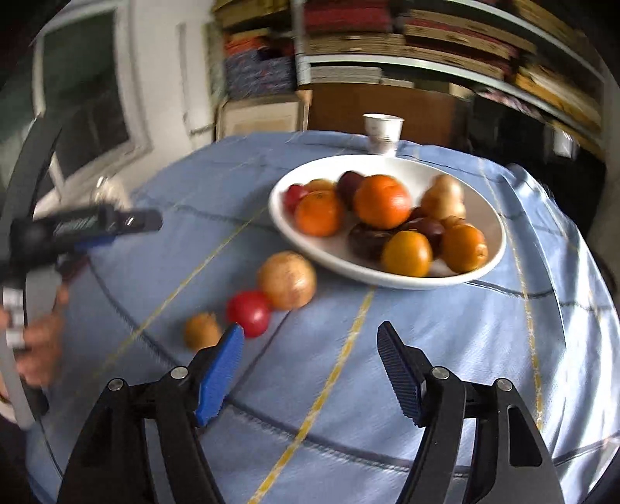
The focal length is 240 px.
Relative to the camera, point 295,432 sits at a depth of 4 inches.
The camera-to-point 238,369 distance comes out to 6 inches.
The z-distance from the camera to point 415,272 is 6 inches.
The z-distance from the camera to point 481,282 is 7 inches.
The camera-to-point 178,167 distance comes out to 18 inches.
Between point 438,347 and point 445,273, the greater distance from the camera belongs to point 445,273.
